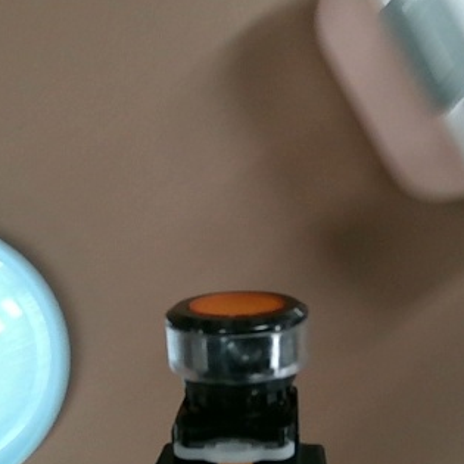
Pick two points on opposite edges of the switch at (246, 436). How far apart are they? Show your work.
Actual size: about 2.7 cm
Edge pixels: (173, 436), (296, 436)
Size in the image = 296 - 173 = 123 px
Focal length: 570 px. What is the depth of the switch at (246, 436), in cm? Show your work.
Distance from the camera = focal length * actual size / size in the image = 570 * 2.7 / 123 = 12.5 cm
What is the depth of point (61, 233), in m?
0.40
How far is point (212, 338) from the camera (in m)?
0.12
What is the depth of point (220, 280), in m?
0.42
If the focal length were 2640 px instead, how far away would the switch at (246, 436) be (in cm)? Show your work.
Distance from the camera = focal length * actual size / size in the image = 2640 * 2.7 / 123 = 58.0 cm
